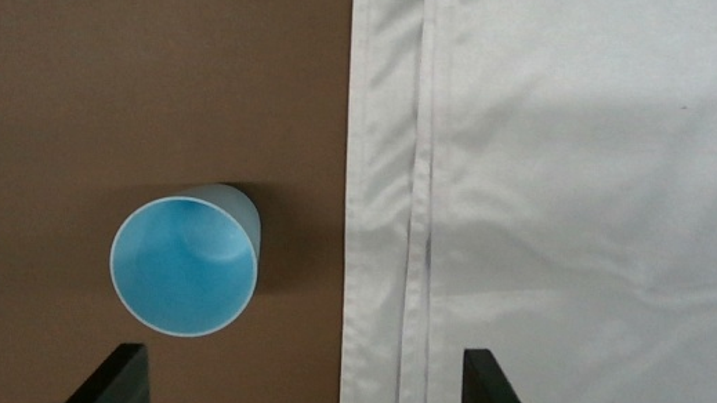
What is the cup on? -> A plain brown surface
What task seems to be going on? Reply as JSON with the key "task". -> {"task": "possibly reaching to pick up a cup"}
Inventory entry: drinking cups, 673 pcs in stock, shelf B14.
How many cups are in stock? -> There are 673 pcs in stock.
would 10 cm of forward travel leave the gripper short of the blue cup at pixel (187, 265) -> yep
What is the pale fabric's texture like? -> Shiny, satiny and slightly wrinkled
